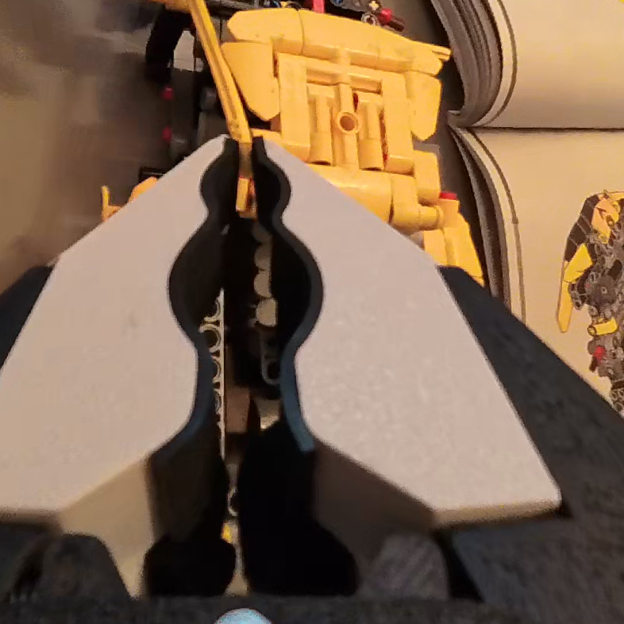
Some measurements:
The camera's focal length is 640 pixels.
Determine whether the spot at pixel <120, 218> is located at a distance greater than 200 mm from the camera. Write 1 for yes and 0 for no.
0
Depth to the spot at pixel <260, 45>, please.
16.2 cm
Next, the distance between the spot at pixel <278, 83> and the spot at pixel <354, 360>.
10.5 cm
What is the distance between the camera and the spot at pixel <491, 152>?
26.1 cm
